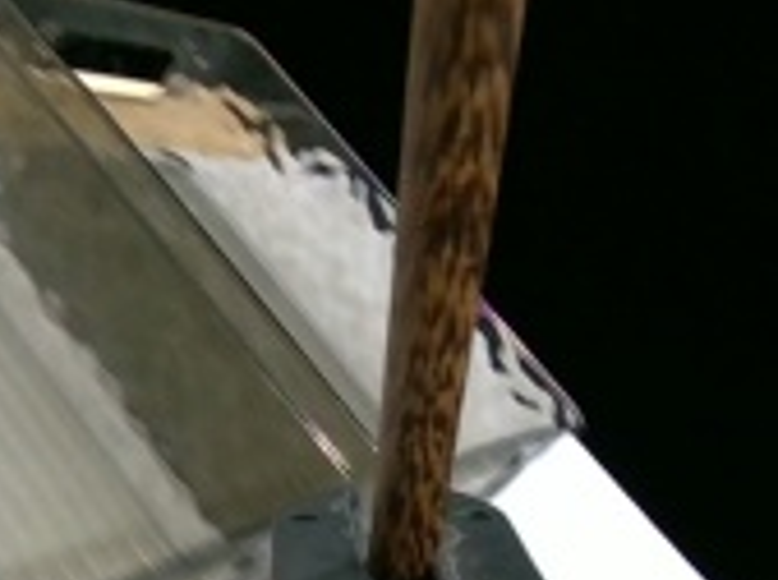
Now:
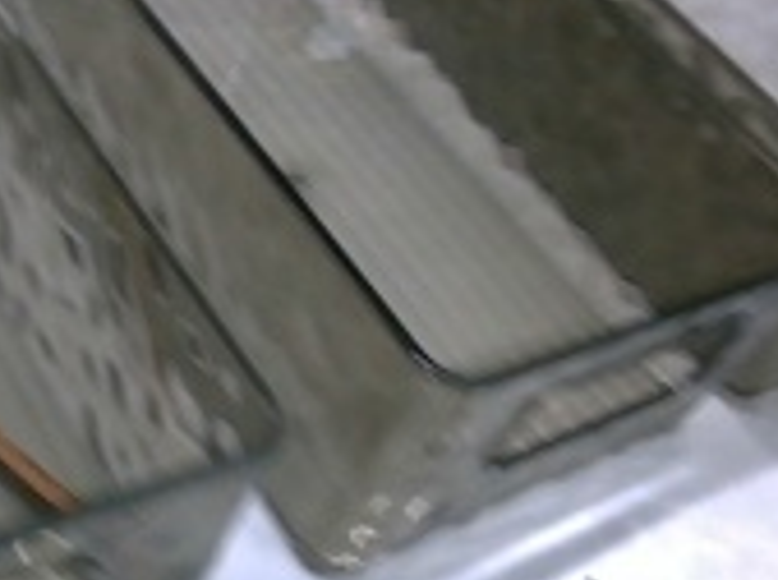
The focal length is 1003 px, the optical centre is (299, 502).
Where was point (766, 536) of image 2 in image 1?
out of view
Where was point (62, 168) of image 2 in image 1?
out of view
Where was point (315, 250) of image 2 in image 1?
out of view
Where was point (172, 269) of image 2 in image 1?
out of view
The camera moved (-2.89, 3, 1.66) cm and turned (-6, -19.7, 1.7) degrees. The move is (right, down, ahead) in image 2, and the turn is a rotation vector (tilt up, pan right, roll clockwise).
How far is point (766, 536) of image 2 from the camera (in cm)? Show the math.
Same point in image 1: out of view, so can't triangulate
Depth by eye ≈ 30.1 cm
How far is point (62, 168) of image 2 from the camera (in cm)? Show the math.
Same point in image 1: out of view, so can't triangulate
Depth by eye ≈ 20.5 cm
